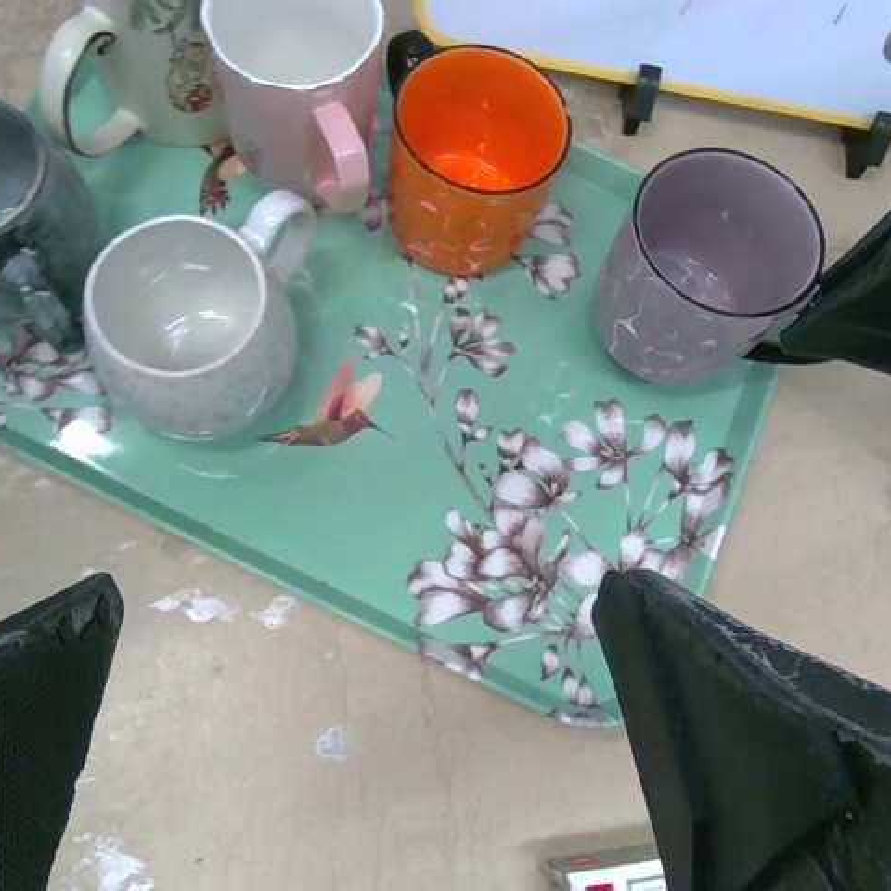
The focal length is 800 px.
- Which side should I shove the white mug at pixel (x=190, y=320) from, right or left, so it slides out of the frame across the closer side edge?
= right
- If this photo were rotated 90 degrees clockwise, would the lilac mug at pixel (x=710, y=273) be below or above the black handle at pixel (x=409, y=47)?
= below
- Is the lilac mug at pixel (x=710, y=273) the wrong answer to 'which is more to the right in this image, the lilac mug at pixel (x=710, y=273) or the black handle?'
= no
